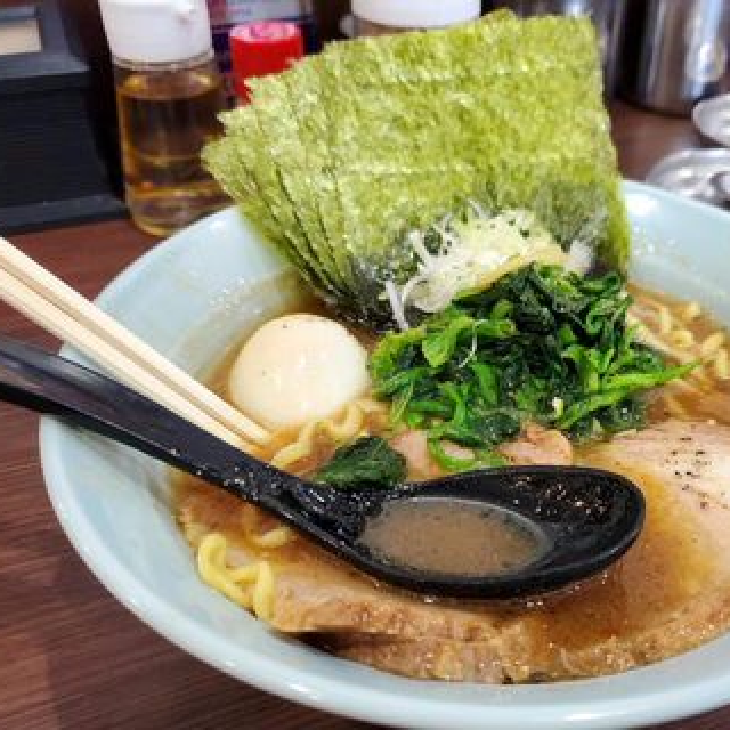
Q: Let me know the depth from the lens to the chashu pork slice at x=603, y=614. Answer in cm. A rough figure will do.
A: About 23 centimetres.
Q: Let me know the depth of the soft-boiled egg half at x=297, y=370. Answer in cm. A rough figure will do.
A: About 29 centimetres.
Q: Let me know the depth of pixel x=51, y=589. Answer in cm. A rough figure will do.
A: About 24 centimetres.
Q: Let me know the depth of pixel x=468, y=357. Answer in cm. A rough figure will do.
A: About 30 centimetres.
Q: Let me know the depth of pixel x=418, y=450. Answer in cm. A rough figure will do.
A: About 27 centimetres.
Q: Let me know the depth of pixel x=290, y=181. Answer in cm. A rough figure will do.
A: About 31 centimetres.
